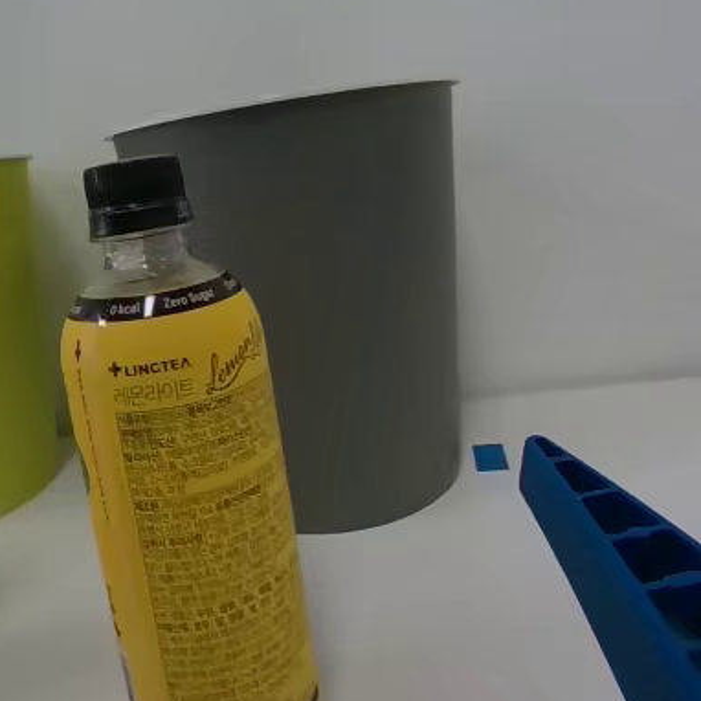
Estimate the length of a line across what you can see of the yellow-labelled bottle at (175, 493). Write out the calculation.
Real span ≈ 6.0 cm
Endpoints: (91, 508), (286, 475)
Span in the image = √((286 - 91)² + (508 - 475)²) = 198 px
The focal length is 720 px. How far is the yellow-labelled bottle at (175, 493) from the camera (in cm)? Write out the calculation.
Depth = focal length × real span / span in the image = 720 × 6.0 / 198 = 21.8 cm
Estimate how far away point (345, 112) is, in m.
0.333
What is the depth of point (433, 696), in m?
0.263
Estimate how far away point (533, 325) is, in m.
0.532
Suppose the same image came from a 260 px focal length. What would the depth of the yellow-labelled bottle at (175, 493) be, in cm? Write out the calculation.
Depth = focal length × real span / span in the image = 260 × 6.0 / 198 = 7.9 cm
